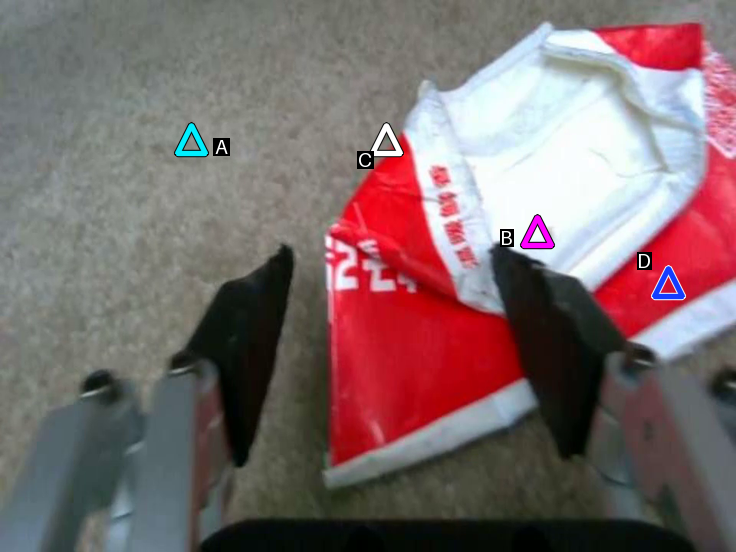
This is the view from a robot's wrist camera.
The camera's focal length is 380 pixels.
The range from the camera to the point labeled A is 185 millimetres.
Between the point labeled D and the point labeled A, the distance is 207 millimetres.
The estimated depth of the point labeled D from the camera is 127 millimetres.
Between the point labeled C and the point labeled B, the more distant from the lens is the point labeled C.
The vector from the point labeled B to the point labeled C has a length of 76 millimetres.
